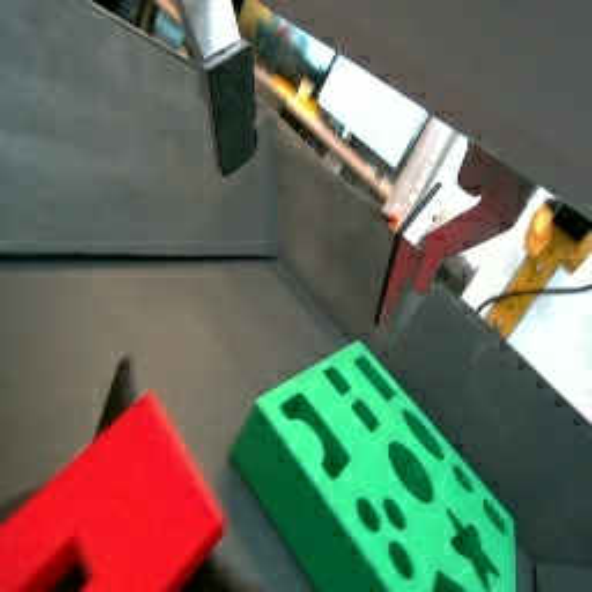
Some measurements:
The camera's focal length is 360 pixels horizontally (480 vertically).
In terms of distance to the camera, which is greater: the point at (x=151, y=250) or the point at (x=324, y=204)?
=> The point at (x=324, y=204).
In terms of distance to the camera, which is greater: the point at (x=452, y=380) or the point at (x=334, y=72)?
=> The point at (x=334, y=72).
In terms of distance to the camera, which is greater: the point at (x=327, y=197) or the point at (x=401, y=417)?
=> The point at (x=327, y=197).
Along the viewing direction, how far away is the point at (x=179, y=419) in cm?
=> 29.9 centimetres.
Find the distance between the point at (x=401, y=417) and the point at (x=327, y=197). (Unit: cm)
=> 31.5 centimetres.
